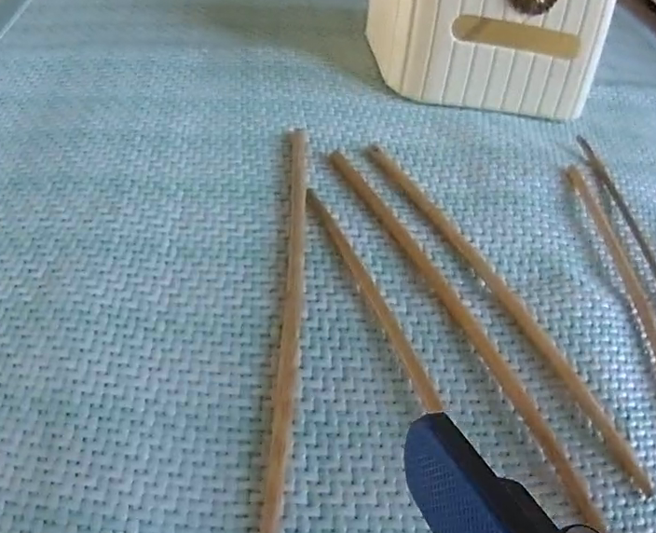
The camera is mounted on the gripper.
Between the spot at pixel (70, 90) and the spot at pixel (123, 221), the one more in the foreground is the spot at pixel (123, 221).
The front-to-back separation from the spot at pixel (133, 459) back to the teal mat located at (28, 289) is 1.7 inches.
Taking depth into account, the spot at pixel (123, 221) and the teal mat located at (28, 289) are 2.2 inches apart.
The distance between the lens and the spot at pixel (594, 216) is 12.0 inches.
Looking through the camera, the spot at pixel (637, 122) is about 16.3 inches away.
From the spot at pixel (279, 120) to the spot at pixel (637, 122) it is 11.8 inches.
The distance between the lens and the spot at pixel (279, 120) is 13.1 inches.
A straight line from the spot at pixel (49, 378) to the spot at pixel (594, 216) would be 11.4 inches long.
